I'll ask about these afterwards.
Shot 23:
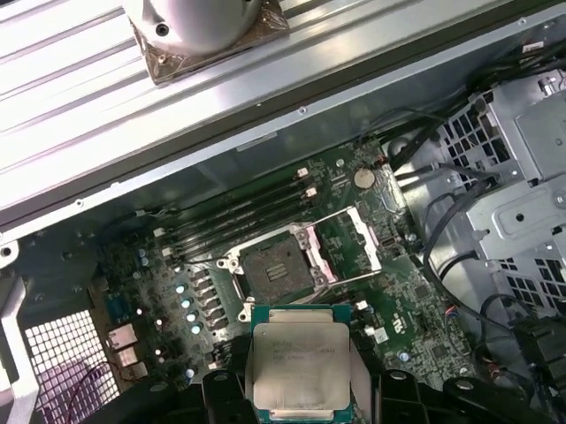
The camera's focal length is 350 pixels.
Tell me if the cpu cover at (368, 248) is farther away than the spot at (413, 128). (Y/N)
N
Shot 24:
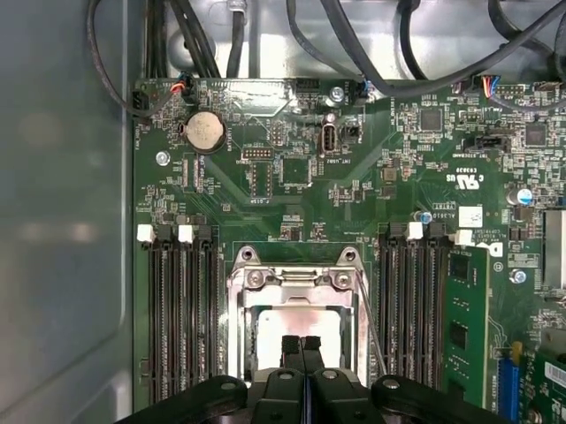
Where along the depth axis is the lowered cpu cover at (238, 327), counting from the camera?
about 18.9 centimeters
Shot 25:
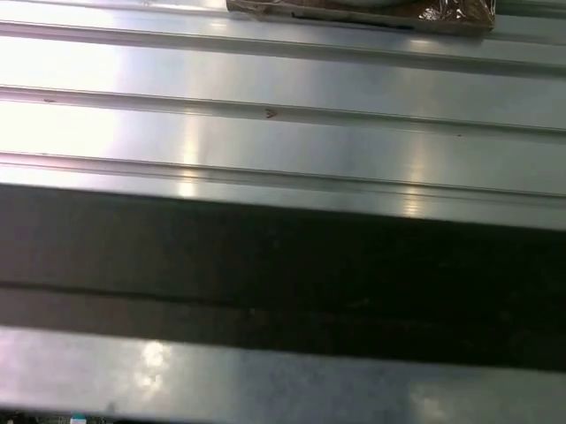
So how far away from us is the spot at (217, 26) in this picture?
about 21.1 centimeters
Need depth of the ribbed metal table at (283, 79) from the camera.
about 21.0 centimeters
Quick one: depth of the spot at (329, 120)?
about 21.1 centimeters
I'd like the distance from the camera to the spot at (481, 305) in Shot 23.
about 34.8 centimeters
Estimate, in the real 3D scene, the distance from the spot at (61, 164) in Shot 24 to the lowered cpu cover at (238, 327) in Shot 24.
about 11.5 centimeters
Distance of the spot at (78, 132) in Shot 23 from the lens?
about 37.9 centimeters
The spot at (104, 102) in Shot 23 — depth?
about 38.1 centimeters
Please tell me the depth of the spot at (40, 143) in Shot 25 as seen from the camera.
about 20.4 centimeters
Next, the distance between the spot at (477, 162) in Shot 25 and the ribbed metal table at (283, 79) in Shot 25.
about 12.6 centimeters
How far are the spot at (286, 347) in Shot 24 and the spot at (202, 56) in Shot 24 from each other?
about 16.3 centimeters
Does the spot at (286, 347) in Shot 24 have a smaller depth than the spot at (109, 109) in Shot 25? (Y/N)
Y
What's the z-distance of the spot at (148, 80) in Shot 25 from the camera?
about 20.9 centimeters
